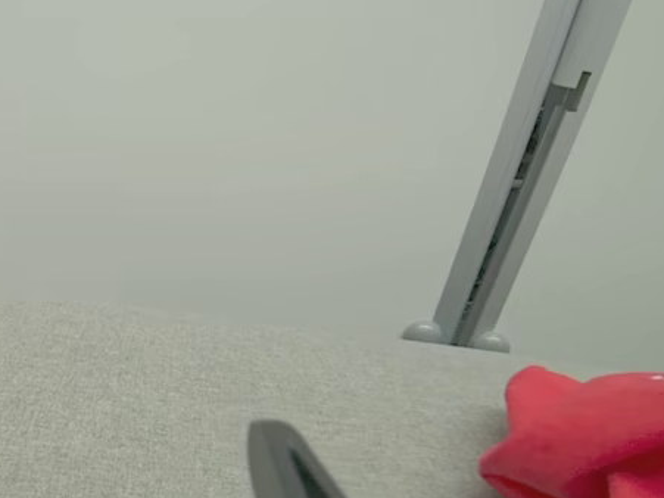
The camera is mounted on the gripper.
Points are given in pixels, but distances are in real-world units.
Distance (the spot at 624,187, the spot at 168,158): 444mm
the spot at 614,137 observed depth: 800mm
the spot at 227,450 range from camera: 303mm
